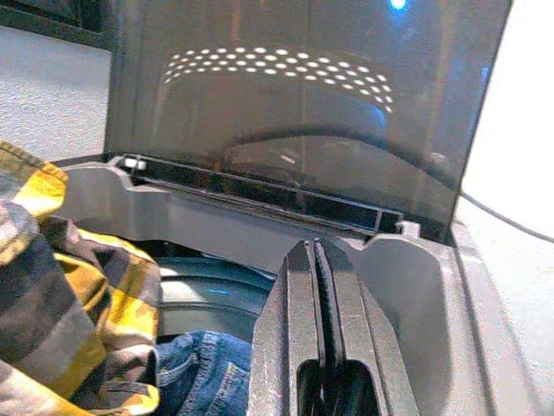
Input: please estimate depth for the spot at x=342, y=191
[cm] Return JSON.
Output: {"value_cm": 36.8}
Input: Depth estimate for the spot at x=208, y=201, please. [cm] Return JSON.
Output: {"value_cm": 40.7}
Input: Estimate the distance between the camera and the spot at x=161, y=259. [cm] Return JSON.
Output: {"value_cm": 43.8}
Input: Does the spot at x=54, y=74 fall at a range of less than 100 cm from the camera? Return JSON.
Output: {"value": true}
Input: Which object has the greater depth, the spot at x=262, y=164 or the spot at x=151, y=401? Return JSON.
Output: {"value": "spot at x=262, y=164"}
Input: How long would a straight line from the spot at x=430, y=293 to the spot at x=262, y=164 be in cm? Return JSON.
Output: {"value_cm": 22.1}
